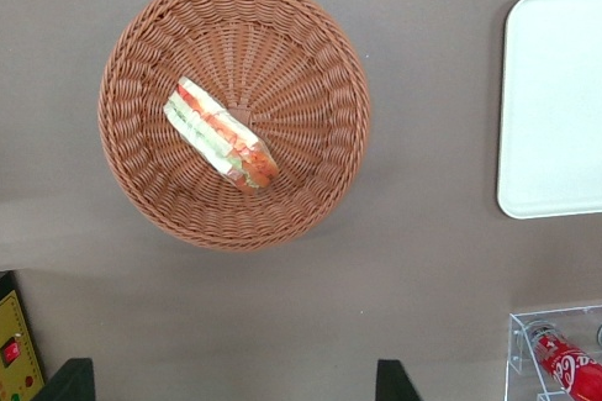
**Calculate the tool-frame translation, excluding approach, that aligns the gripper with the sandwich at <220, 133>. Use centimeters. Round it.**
The gripper should go 4 cm to the left and 8 cm up.

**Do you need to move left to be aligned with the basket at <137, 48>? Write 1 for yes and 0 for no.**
1

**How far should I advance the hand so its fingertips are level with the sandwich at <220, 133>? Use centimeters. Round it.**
Estimated 32 cm.

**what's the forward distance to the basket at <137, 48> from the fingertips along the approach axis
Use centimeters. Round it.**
That'd be 38 cm.

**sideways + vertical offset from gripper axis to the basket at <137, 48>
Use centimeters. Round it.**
To center the basket at <137, 48> on the tool axis, the gripper moves 13 cm to the left and 17 cm up.

